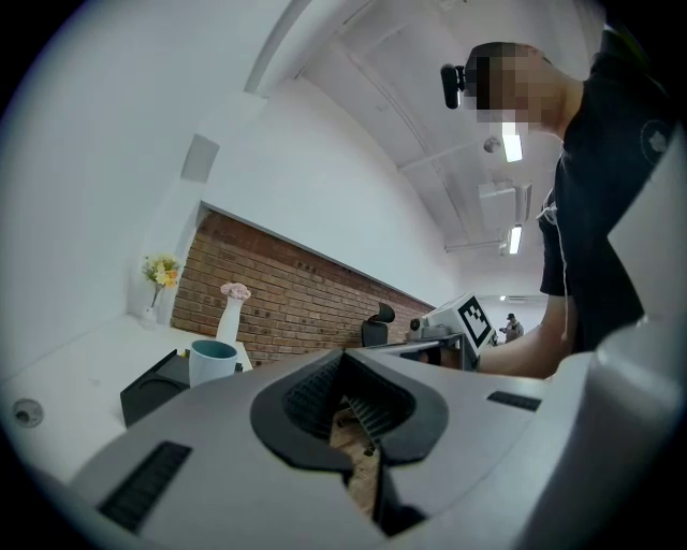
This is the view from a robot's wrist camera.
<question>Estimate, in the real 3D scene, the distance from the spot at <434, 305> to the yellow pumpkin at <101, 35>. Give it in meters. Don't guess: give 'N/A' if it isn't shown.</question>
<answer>N/A</answer>
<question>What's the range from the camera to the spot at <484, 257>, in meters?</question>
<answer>3.5 metres.</answer>
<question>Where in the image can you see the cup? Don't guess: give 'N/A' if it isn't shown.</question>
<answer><214, 362></answer>
